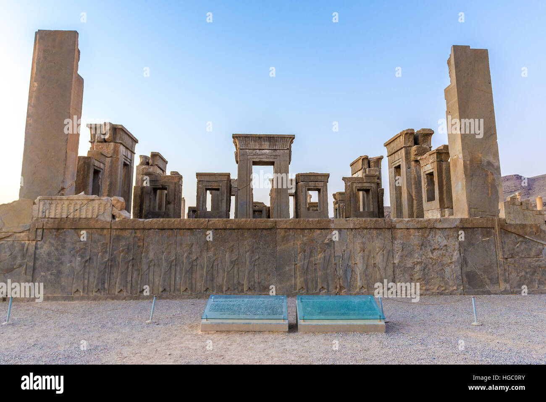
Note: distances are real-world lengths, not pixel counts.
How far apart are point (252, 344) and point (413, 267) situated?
435 centimetres

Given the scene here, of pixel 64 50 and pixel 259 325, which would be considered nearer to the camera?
pixel 259 325

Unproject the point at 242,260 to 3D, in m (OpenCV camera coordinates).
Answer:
(-0.61, 1.20, 6.46)

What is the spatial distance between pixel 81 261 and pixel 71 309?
1187 mm

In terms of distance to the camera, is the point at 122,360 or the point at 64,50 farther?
the point at 64,50

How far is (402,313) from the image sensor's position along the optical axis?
16.3 ft

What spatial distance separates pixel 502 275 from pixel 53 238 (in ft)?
30.1

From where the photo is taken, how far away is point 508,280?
6.62m

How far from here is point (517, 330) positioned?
4.03m

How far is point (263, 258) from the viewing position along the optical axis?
21.3ft

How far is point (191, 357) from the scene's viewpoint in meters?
3.05

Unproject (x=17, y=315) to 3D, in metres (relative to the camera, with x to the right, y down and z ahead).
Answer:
(-3.95, 1.77, 4.93)

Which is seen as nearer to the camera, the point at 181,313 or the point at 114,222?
the point at 181,313

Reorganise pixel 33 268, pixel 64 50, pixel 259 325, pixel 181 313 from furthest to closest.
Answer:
pixel 64 50
pixel 33 268
pixel 181 313
pixel 259 325

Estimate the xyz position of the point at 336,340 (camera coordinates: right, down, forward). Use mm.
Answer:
(718, 1579, 3600)

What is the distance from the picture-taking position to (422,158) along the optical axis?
1202 cm

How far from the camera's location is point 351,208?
575 inches

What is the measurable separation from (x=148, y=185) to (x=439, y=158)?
11560 mm

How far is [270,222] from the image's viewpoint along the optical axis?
21.6 ft

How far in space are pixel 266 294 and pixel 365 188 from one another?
10.1m

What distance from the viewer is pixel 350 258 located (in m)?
6.52

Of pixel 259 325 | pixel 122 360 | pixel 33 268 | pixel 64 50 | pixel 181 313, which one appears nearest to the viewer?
pixel 122 360

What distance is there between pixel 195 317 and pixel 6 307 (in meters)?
3.59
